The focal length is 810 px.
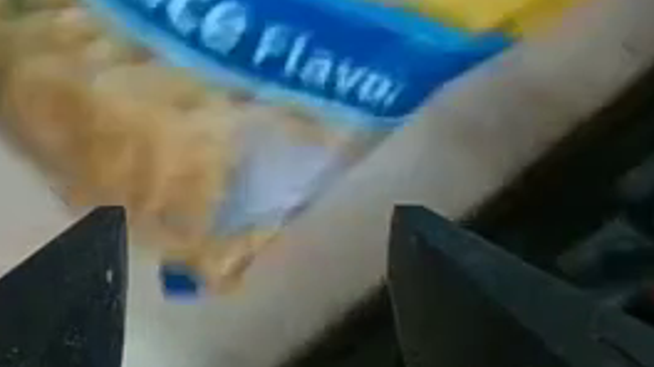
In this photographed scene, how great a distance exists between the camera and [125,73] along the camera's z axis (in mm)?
116

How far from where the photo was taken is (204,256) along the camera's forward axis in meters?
0.139

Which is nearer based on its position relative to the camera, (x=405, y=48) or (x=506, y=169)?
(x=405, y=48)

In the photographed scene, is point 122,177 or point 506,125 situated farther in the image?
point 506,125

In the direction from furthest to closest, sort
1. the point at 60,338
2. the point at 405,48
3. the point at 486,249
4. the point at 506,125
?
the point at 506,125
the point at 405,48
the point at 486,249
the point at 60,338

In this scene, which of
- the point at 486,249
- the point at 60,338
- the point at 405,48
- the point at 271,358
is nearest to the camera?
the point at 60,338

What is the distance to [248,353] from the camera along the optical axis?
21.0 cm

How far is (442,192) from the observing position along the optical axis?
18.8 centimetres

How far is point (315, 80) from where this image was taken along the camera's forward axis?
12.0 cm

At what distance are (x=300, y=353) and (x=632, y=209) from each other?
0.087 metres

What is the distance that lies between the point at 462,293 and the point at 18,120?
0.237 ft

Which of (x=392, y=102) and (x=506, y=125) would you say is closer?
(x=392, y=102)

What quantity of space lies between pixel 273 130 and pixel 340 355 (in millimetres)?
92

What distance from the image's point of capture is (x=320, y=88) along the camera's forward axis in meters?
0.121

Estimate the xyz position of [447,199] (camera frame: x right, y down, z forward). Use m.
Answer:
(0.026, 0.003, 0.189)

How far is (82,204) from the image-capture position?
132mm

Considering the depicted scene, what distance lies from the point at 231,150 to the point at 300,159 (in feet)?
0.037

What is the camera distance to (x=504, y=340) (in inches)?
3.37

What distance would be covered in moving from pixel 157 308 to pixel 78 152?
0.082 metres

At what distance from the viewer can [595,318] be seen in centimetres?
8.1

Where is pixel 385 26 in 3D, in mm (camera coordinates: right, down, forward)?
(8, -23, 117)

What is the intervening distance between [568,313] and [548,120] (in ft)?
0.340

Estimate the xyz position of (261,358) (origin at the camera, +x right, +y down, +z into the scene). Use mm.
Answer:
(-18, 44, 211)
